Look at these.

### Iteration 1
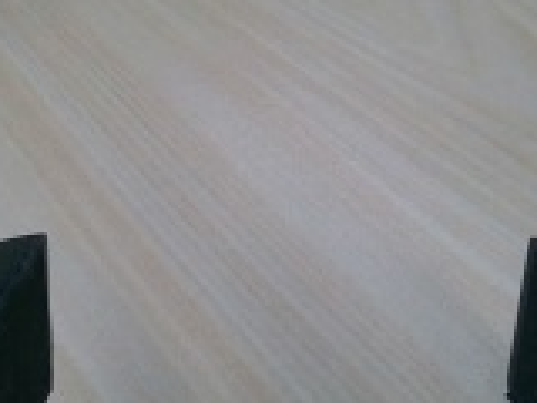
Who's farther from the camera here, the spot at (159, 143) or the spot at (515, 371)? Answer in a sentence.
Measured from the camera, the farther of the spot at (159, 143) and the spot at (515, 371) is the spot at (159, 143).
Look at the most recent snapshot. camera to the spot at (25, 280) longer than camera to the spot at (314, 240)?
no

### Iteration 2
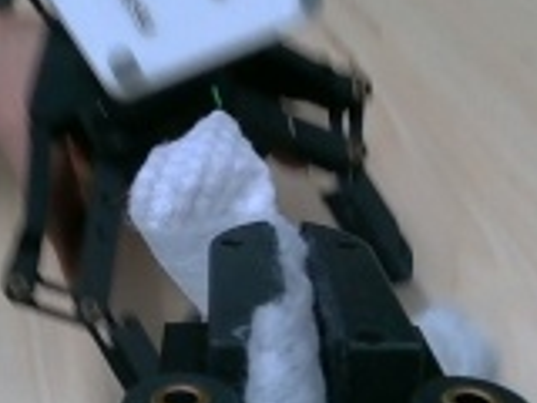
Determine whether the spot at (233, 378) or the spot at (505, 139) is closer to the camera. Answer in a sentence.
Looking at the spot at (233, 378) and the spot at (505, 139), the camera sits closer to the spot at (233, 378).
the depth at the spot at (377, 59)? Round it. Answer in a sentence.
The spot at (377, 59) lies at roughly 39 cm from the camera.
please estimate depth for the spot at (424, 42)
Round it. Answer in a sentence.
From the lens, the spot at (424, 42) is about 40 cm away.
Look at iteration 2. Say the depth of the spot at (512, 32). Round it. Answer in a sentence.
The distance between the lens and the spot at (512, 32) is 40 cm.
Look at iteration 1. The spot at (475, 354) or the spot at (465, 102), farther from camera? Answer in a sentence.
Of the spot at (475, 354) and the spot at (465, 102), the one sitting further away is the spot at (465, 102).

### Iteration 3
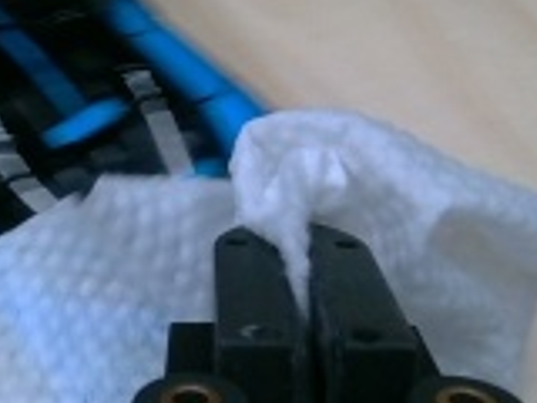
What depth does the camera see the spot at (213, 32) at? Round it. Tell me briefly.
The spot at (213, 32) sits 18 cm from the camera.
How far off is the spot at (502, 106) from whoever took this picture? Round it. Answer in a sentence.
The spot at (502, 106) has a depth from the camera of 17 cm.
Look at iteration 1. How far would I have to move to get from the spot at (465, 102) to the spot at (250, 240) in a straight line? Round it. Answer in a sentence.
The estimated distance from the spot at (250, 240) to the spot at (465, 102) is 7 cm.
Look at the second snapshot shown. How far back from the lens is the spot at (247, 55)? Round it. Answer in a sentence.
The estimated depth of the spot at (247, 55) from the camera is 24 cm.
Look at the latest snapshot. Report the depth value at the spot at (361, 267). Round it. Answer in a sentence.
The camera is separated from the spot at (361, 267) by 9 cm.
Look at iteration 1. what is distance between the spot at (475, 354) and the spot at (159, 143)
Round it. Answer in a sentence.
Measured point to point, the spot at (475, 354) and the spot at (159, 143) are 9 cm apart.
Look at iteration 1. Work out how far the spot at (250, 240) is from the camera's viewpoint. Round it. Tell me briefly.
The depth of the spot at (250, 240) is 17 cm.
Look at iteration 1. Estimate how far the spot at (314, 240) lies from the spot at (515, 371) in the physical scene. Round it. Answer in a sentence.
A straight line from the spot at (515, 371) to the spot at (314, 240) would be 7 cm long.
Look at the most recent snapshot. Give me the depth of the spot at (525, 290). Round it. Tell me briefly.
The spot at (525, 290) is at a depth of 10 cm.
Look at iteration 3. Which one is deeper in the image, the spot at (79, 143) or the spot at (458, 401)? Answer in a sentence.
Of the spot at (458, 401) and the spot at (79, 143), the more remote from the camera is the spot at (79, 143).
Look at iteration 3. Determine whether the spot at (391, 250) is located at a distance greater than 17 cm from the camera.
no
